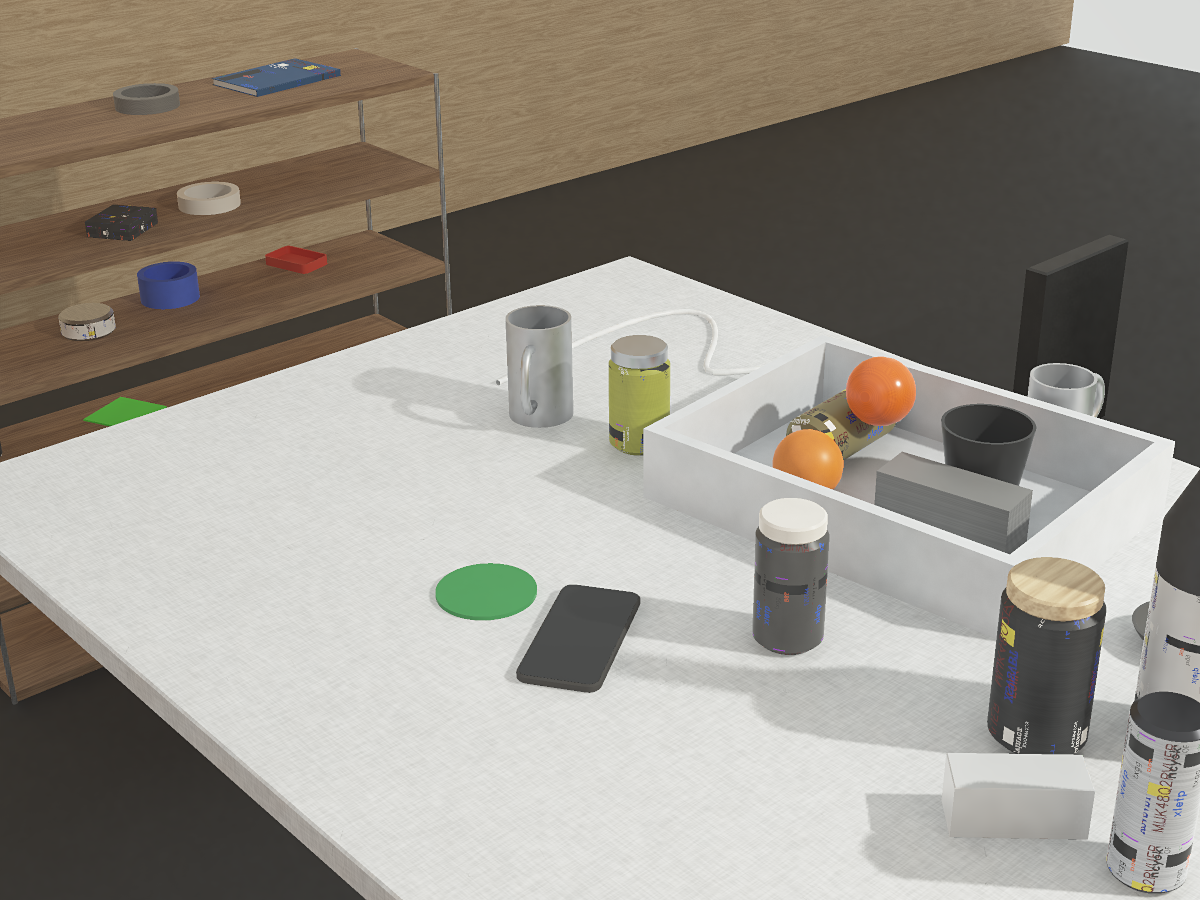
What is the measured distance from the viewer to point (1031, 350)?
3.30 meters

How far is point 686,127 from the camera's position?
5.33 m

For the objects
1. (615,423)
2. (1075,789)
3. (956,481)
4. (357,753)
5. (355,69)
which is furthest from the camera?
(355,69)

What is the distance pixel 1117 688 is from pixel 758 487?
0.37m

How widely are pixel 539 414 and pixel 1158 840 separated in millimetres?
852

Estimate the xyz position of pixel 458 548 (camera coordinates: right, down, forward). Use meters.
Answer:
(-0.132, 0.092, 1.560)

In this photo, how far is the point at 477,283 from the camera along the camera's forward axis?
4.32 meters

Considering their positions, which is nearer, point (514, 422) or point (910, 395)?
point (910, 395)

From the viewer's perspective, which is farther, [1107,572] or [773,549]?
[1107,572]

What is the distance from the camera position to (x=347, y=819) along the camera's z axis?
3.981ft

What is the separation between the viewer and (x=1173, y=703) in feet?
3.61

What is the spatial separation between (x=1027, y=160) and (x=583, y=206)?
4.689ft

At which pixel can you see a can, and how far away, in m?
[1157,794], 1.093 m

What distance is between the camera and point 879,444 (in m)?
1.73

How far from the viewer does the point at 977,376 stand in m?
3.76

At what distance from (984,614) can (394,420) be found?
695 millimetres

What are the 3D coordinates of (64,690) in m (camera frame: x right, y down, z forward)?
(-0.868, 0.390, 2.713)

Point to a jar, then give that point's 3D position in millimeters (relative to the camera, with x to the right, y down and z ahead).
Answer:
(790, 576), at (154, 102, 1354)

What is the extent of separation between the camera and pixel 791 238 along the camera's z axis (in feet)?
15.05
